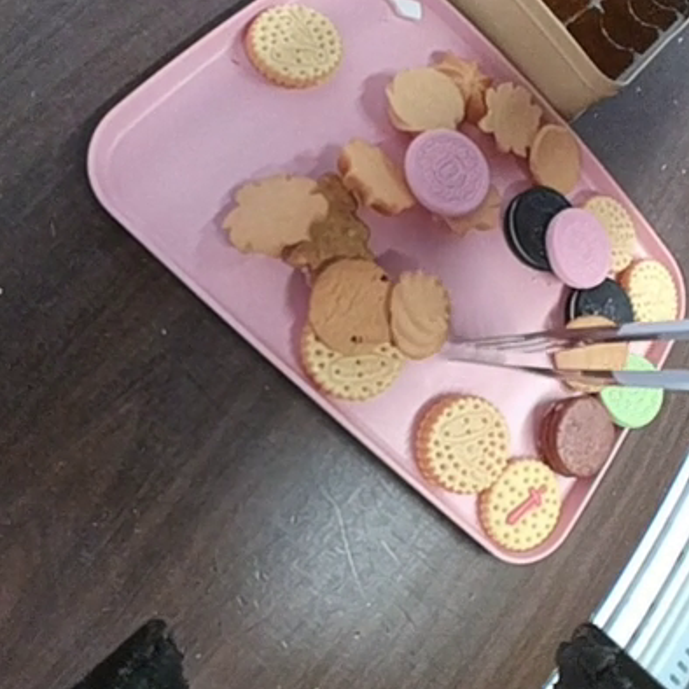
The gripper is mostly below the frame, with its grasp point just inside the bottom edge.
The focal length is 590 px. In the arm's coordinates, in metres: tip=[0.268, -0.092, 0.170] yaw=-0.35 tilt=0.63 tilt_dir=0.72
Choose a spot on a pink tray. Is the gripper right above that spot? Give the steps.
Pink tray: at (203, 126)
Spot straight below the gripper: (244, 515)
Offset right in the picture ≈ -0.028 m
Offset up in the picture ≈ 0.175 m
Picture right, in the arm's axes = (cos(yaw), sin(yaw)) = (cos(-0.35), sin(-0.35)) = (0.939, -0.343)
Picture up, in the arm's axes = (-sin(yaw), cos(yaw)) = (0.343, 0.939)
Move = offset right × picture right + offset up × picture up = -0.028 × (0.939, -0.343) + 0.175 × (0.343, 0.939) = (0.034, 0.174) m
New position = tip + move = (0.268, -0.092) + (0.034, 0.174) = (0.302, 0.082) m
Distance to move = √(0.034² + 0.174²) = 0.177 m
Lined up (within 0.02 m)? 0.177 ≥ 0.02, so no
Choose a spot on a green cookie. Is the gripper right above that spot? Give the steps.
Green cookie: at (635, 406)
Spot straight below the gripper: (244, 515)
Offset right in the picture ≈ 0.212 m
Offset up in the picture ≈ 0.050 m
Picture right, in the arm's axes = (cos(yaw), sin(yaw)) = (cos(-0.35), sin(-0.35)) = (0.939, -0.343)
Picture up, in the arm's axes = (-sin(yaw), cos(yaw)) = (0.343, 0.939)
Move = offset right × picture right + offset up × picture up = 0.212 × (0.939, -0.343) + 0.050 × (0.343, 0.939) = (0.216, -0.026) m
New position = tip + move = (0.268, -0.092) + (0.216, -0.026) = (0.484, -0.118) m
Distance to move = √(0.216² + (-0.026)²) = 0.218 m
Lined up (within 0.02 m)? 0.218 ≥ 0.02, so no
